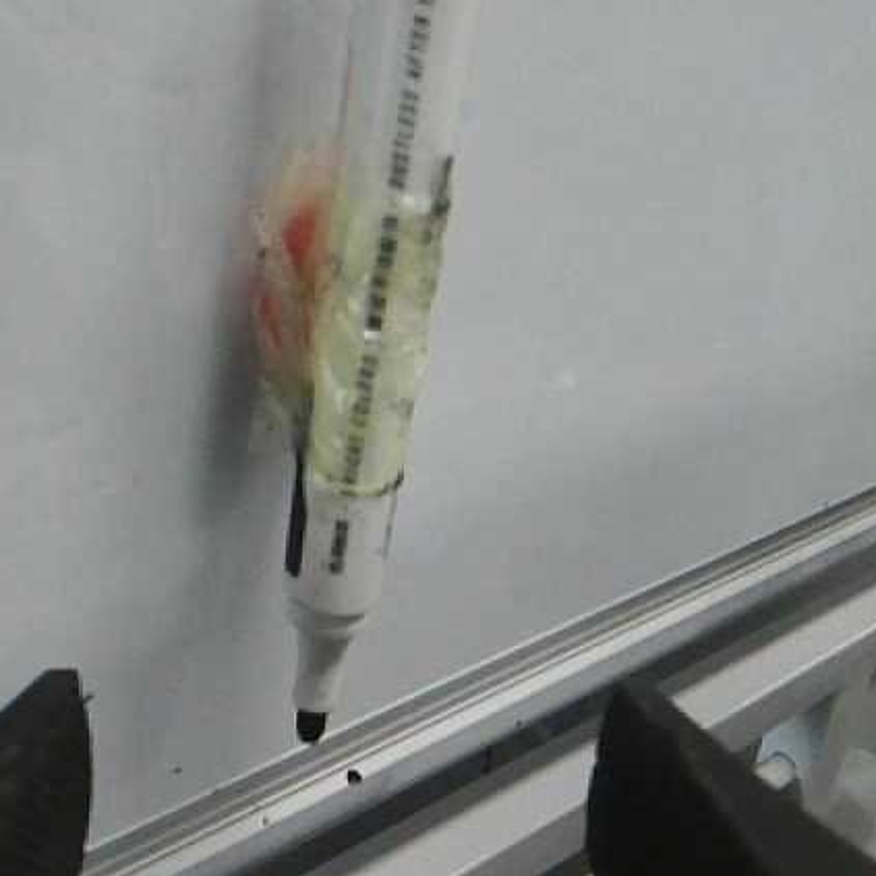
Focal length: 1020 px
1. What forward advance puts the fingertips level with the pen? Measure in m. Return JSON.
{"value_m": 0.030}
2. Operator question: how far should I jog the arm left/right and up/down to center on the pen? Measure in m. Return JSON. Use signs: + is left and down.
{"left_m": -0.003, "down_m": -0.038}
